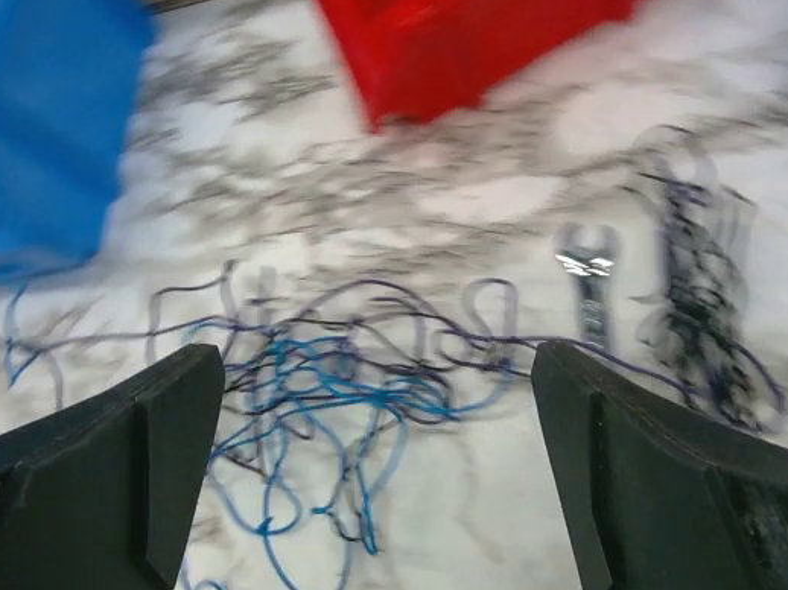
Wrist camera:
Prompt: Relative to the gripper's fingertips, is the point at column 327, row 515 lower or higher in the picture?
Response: In the picture, the point at column 327, row 515 appears lower than the gripper's fingertips.

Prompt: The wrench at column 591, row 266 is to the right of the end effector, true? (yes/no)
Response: yes

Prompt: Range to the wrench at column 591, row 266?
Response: It's about 27.1 cm away.

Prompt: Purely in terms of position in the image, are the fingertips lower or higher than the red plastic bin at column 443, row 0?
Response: In the image, the fingertips appear lower than the red plastic bin at column 443, row 0.

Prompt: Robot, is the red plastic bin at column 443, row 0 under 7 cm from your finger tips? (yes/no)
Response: no

